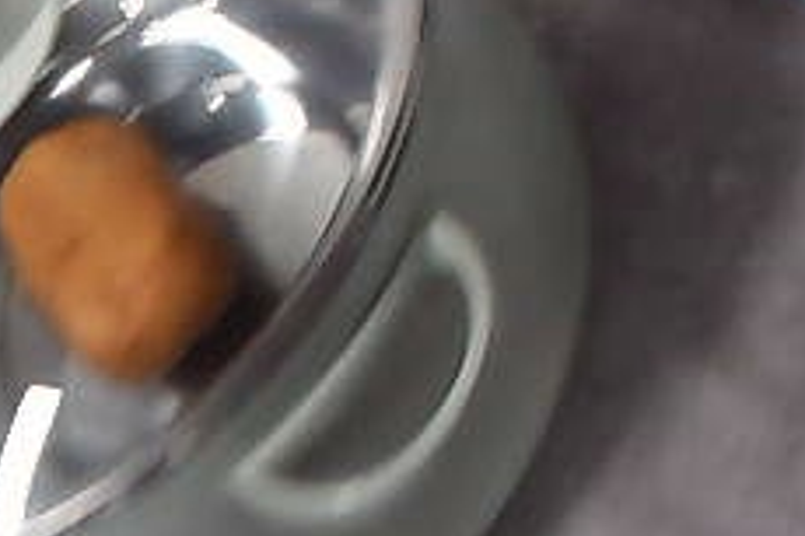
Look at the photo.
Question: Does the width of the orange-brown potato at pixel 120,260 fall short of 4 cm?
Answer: No.

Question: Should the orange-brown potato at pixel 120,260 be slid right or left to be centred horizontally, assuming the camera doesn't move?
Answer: right

